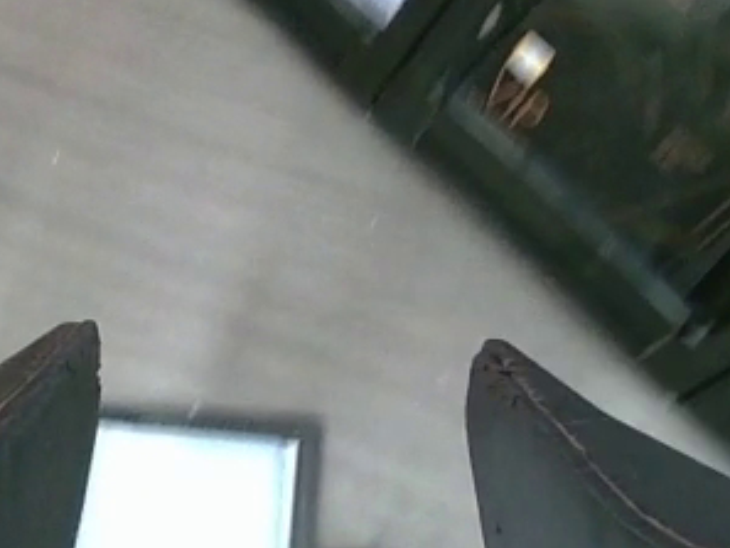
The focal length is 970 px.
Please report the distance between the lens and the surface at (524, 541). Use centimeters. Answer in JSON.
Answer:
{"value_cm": 11.3}
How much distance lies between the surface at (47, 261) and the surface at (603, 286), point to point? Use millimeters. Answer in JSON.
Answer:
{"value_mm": 172}
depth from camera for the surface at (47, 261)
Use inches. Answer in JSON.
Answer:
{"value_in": 12.0}
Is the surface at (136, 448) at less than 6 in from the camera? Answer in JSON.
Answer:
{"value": false}
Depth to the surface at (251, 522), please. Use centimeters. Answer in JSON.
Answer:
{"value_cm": 29.7}
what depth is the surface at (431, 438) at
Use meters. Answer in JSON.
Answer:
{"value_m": 0.305}
